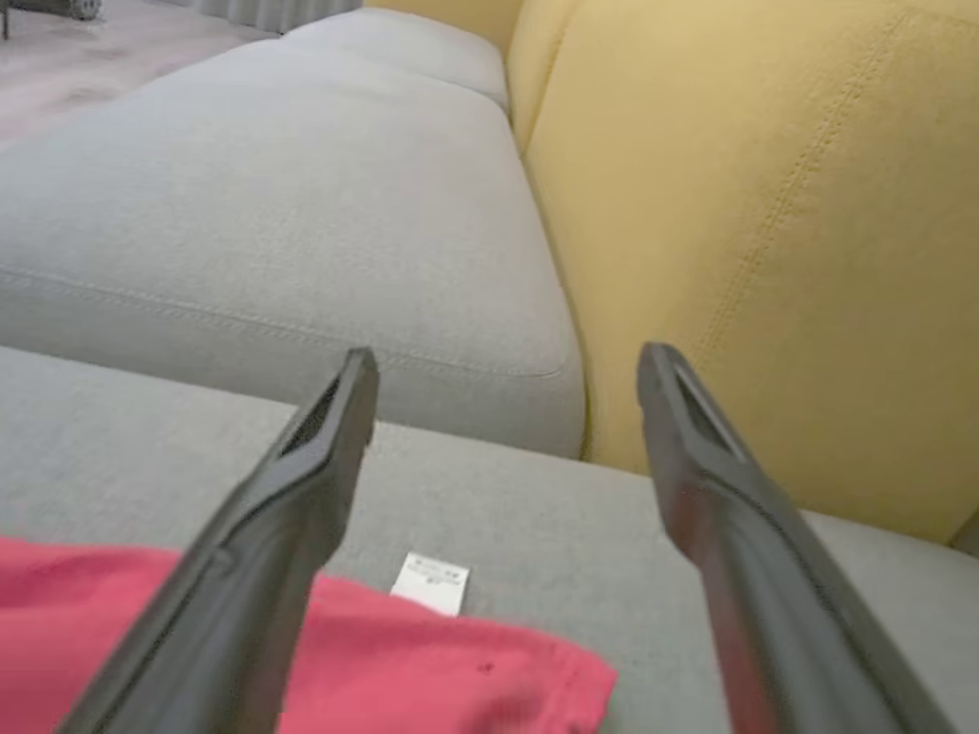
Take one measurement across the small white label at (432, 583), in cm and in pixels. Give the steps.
Actual size ≈ 2.6 cm
Opposite edges: (400, 573), (464, 594)
Size in the image = √((464 − 400)² + (594 − 573)²) = 67 px
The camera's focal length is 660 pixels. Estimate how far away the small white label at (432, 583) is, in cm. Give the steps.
Depth = focal length × actual size / size in the image = 660 × 2.6 / 67 = 25.6 cm
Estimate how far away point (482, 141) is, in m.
0.997
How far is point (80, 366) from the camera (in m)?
0.321
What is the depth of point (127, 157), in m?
0.572
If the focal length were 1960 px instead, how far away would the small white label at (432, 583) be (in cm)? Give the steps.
Depth = focal length × actual size / size in the image = 1960 × 2.6 / 67 = 76.1 cm
